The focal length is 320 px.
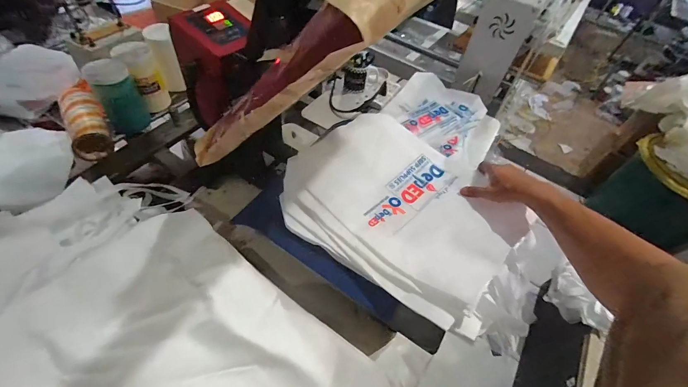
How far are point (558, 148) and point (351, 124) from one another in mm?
2166

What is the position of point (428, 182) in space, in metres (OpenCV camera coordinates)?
(0.177, -0.022, 0.661)

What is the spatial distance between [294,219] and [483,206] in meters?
0.352

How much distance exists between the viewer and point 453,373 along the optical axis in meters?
0.492

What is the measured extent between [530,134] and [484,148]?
157.5 cm

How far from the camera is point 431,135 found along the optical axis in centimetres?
95.3

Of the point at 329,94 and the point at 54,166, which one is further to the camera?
the point at 329,94

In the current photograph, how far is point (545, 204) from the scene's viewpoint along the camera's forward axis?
483 millimetres

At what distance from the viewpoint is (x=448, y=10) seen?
175.8 cm

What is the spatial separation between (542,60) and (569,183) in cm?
97.5

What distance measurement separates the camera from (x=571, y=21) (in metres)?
1.230

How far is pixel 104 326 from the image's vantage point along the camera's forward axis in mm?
395

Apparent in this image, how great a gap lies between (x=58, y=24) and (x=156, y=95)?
1384 millimetres

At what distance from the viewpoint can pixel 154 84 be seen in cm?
86.1

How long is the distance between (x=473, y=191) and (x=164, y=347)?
21.80 inches

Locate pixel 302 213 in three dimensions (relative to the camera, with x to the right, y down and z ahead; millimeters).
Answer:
(-75, 37, 580)

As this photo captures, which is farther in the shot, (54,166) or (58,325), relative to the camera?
(54,166)

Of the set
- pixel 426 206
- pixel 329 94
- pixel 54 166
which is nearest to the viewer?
pixel 426 206

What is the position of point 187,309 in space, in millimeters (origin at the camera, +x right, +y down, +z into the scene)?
(-206, 153, 418)

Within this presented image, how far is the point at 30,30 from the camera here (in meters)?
1.572

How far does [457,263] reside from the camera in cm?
51.7

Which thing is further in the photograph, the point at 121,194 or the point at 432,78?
the point at 432,78

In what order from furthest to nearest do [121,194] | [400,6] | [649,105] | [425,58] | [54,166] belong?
[649,105] > [425,58] > [54,166] > [121,194] > [400,6]
